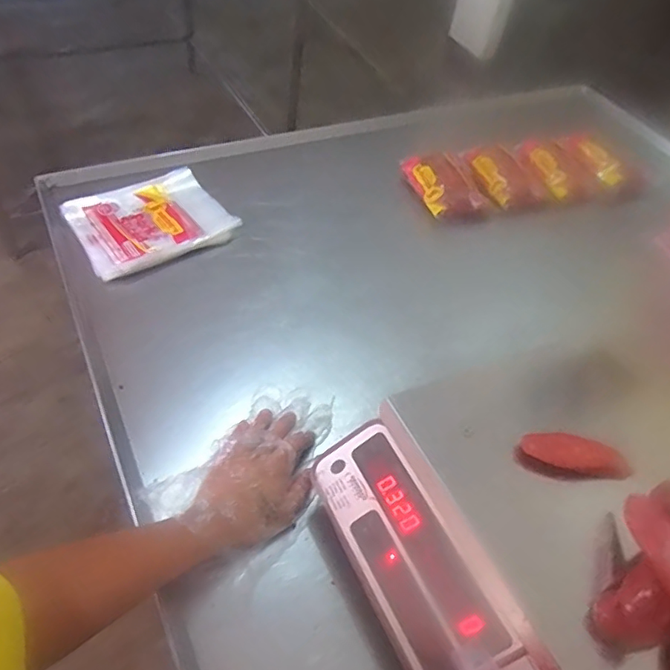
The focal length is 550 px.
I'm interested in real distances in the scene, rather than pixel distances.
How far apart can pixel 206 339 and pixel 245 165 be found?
0.382 metres

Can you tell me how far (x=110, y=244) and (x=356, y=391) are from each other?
391mm

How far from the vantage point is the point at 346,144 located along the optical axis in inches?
38.39

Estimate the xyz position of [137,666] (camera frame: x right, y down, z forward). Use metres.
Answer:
(-0.436, 0.729, 1.131)

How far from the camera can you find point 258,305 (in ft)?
2.322

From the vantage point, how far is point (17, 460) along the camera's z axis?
1.423 m

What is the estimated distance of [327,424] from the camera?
59.6cm

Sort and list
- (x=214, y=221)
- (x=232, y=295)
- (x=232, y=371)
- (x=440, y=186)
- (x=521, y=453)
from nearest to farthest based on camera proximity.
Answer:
(x=521, y=453)
(x=232, y=371)
(x=232, y=295)
(x=214, y=221)
(x=440, y=186)

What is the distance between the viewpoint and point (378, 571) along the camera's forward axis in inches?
17.50

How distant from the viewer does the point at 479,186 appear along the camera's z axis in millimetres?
911

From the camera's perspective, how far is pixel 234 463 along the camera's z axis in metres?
0.488

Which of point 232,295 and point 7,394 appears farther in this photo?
point 7,394

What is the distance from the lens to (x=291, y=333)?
26.89 inches

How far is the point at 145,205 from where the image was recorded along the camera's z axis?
802mm

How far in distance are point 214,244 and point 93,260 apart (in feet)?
0.533

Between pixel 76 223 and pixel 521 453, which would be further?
pixel 76 223

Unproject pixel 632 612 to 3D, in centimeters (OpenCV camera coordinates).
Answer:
(20.0, 18.8, 37.0)

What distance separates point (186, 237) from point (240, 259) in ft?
0.281

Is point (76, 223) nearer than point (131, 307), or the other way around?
point (131, 307)

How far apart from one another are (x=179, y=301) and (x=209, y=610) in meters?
0.382

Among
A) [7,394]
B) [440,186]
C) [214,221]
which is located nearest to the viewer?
[214,221]

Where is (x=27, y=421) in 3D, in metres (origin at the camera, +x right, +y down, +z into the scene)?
(-0.873, 0.245, 1.491)

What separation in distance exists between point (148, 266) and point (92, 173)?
235 mm
